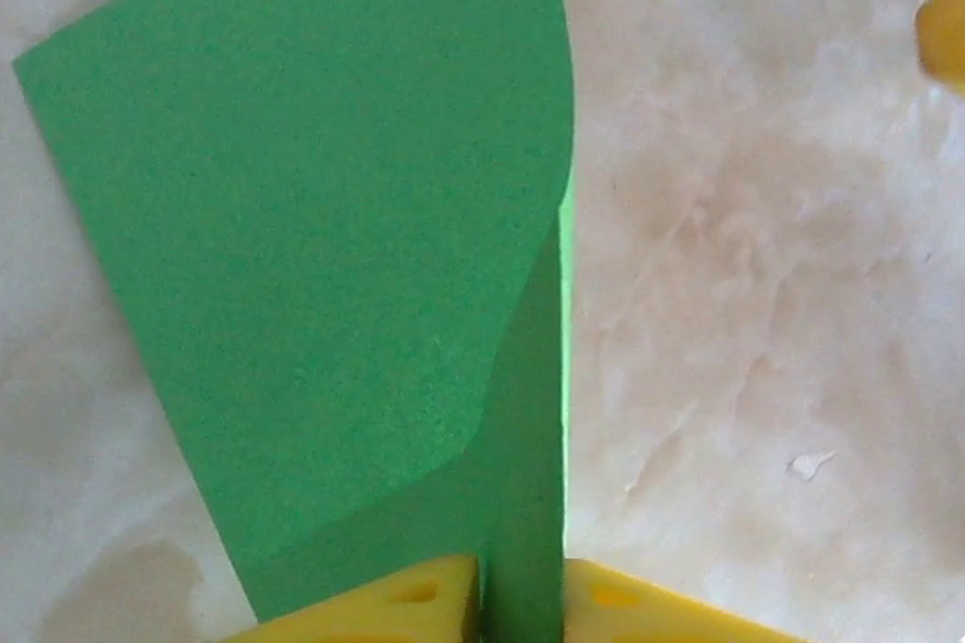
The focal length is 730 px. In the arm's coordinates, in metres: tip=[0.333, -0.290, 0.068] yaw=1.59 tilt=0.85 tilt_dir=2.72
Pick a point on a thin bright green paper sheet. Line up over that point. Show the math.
Thin bright green paper sheet: pixel (307, 135)
Where the gripper would land: (516, 593)
Gap right in the image ≈ -0.026 m
Gap up in the image ≈ 0.085 m
Image right, in the arm's axes = (cos(yaw), sin(yaw)) = (cos(1.59), sin(1.59)) = (-0.019, 1.000)
Image up, in the arm's axes = (-sin(yaw), cos(yaw)) = (-1.000, -0.019)
Move = gap right × image right + gap up × image up = -0.026 × (-0.019, 1.000) + 0.085 × (-1.000, -0.019) = (-0.085, -0.028) m
New position = tip + move = (0.333, -0.290) + (-0.085, -0.028) = (0.248, -0.318) m
Length of the move = √((-0.085)² + (-0.028)²) = 0.089 m
Lined up to begin with (within 0.02 m)? 0.089 ≥ 0.02, so no
